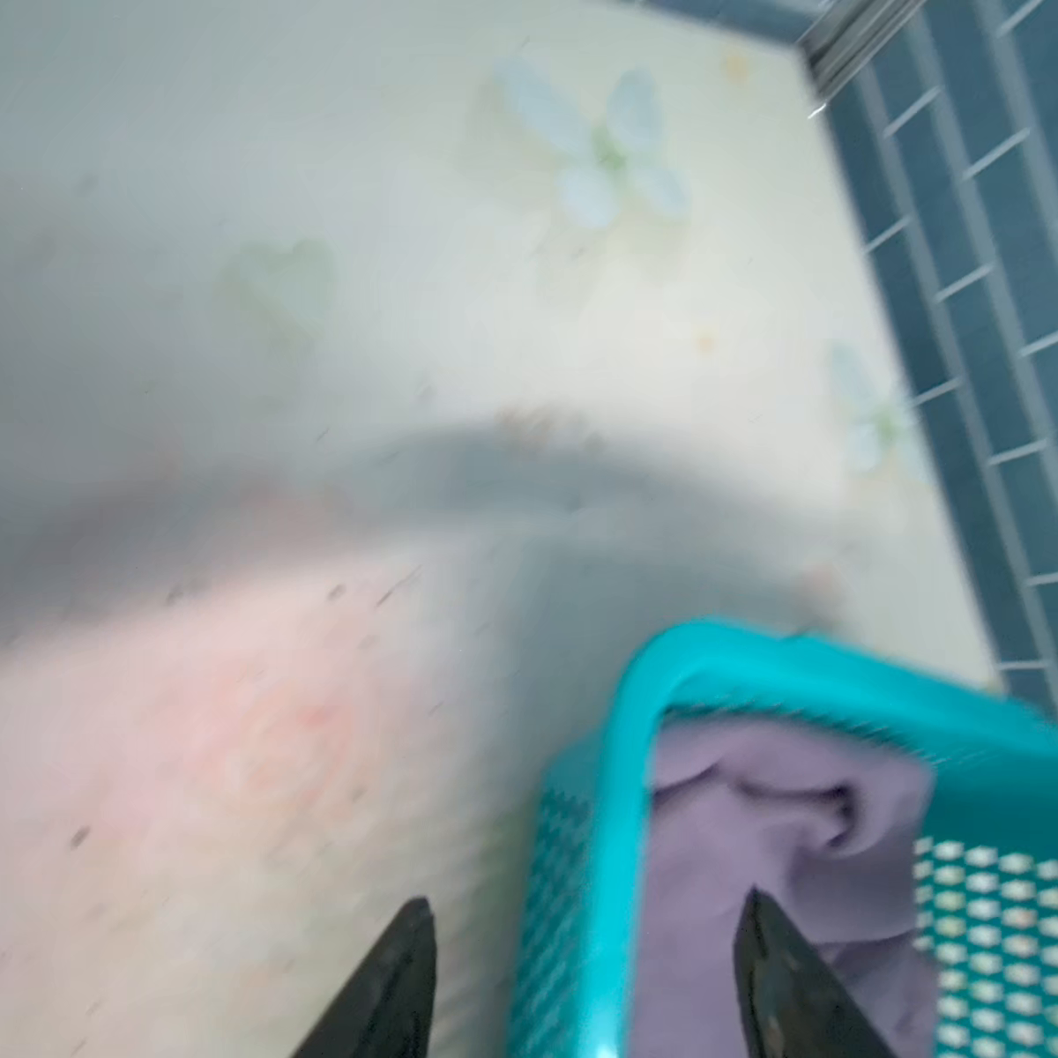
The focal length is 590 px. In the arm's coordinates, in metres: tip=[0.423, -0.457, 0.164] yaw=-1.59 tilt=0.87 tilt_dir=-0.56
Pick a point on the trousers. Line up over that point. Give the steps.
Trousers: pixel (721, 842)
Spot straight below the gripper: (376, 822)
Error right in the image ≈ 0.109 m
Error up in the image ≈ -0.009 m
Image right, in the arm's axes = (cos(yaw), sin(yaw)) = (cos(-1.59), sin(-1.59)) = (-0.019, -1.000)
Image up, in the arm's axes = (-sin(yaw), cos(yaw)) = (1.000, -0.019)
Move = error right × image right + error up × image up = 0.109 × (-0.019, -1.000) + (-0.009) × (1.000, -0.019) = (-0.011, -0.109) m
Goal = tip + move = (0.423, -0.457) + (-0.011, -0.109) = (0.412, -0.566) m
Distance to move = √((-0.011)² + (-0.109)²) = 0.110 m
Already lined up (within 0.02 m)? 0.110 ≥ 0.02, so no
